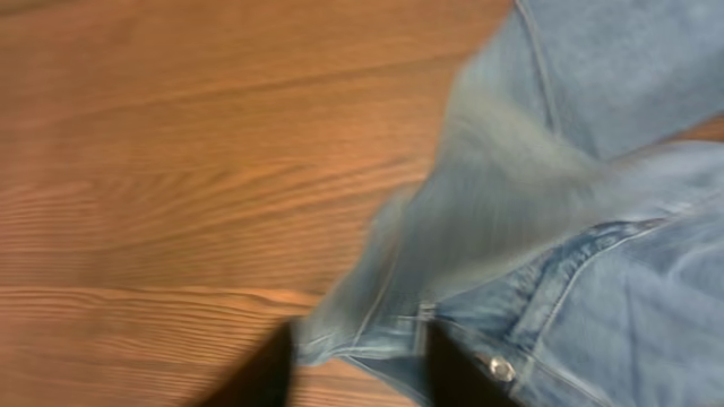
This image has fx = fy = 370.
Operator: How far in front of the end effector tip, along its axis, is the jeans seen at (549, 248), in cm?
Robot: 17.7 centimetres
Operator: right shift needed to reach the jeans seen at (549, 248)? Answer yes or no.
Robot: Yes
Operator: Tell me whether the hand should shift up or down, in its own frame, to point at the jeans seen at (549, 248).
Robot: Down
